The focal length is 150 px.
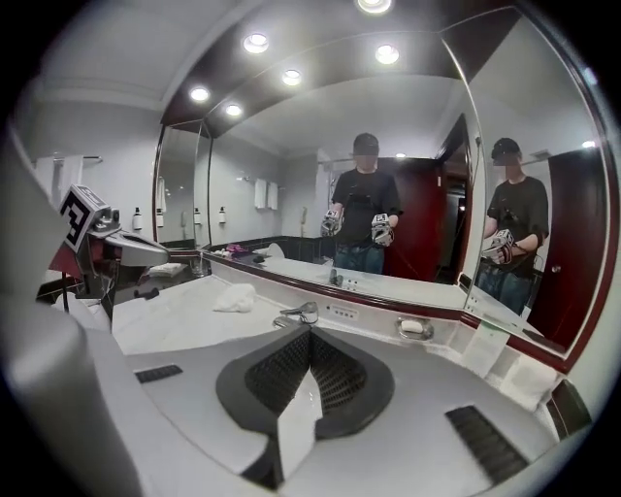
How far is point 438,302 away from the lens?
54.2 cm

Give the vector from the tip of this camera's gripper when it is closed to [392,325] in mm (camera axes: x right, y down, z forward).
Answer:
(248, 169, 274)

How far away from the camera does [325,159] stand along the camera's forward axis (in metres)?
1.80

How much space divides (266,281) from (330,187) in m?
2.04

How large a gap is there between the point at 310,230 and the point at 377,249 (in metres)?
1.15

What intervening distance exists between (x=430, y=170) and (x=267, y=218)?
1995 mm

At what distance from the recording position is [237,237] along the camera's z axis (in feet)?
5.04

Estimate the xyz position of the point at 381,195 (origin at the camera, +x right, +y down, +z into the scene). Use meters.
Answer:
(0.480, -0.384, 0.917)

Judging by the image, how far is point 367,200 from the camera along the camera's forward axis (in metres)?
0.95

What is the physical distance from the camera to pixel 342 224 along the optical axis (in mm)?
1068

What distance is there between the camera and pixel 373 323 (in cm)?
40.9

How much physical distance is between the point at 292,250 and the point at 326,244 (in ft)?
1.96

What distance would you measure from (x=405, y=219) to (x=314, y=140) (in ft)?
4.59

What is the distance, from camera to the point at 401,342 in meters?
0.36

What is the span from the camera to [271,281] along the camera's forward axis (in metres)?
0.57

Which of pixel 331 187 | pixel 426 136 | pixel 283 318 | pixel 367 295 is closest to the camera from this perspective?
pixel 367 295

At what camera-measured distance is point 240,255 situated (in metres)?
1.31

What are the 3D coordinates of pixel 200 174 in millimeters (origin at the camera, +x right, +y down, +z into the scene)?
(-1022, -708, 1061)

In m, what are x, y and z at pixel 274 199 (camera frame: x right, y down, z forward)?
(-0.496, -0.682, 1.830)

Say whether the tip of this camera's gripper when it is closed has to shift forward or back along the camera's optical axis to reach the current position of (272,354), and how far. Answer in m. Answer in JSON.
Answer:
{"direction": "back", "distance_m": 0.038}

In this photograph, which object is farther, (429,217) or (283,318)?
(429,217)

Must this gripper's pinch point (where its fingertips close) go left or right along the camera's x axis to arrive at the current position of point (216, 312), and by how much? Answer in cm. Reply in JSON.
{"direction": "left", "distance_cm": 35.6}

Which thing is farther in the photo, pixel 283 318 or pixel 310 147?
pixel 310 147

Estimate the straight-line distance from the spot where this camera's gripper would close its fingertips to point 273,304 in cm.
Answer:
51.9

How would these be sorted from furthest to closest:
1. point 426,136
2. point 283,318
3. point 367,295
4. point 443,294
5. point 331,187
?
1. point 331,187
2. point 426,136
3. point 443,294
4. point 283,318
5. point 367,295

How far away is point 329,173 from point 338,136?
20.85 inches

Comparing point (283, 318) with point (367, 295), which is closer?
point (367, 295)
